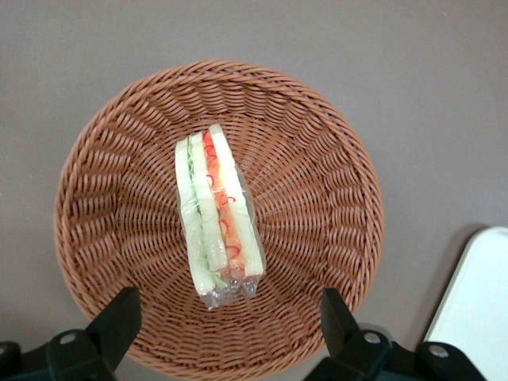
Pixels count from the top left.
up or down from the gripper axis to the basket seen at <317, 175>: up
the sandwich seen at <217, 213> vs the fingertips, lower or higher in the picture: higher
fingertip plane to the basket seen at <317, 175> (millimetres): 162
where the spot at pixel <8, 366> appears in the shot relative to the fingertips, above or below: below
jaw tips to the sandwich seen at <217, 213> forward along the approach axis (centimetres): 6.8
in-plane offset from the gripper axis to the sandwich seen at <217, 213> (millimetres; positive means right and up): [-16, 28]
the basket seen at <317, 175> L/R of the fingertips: right
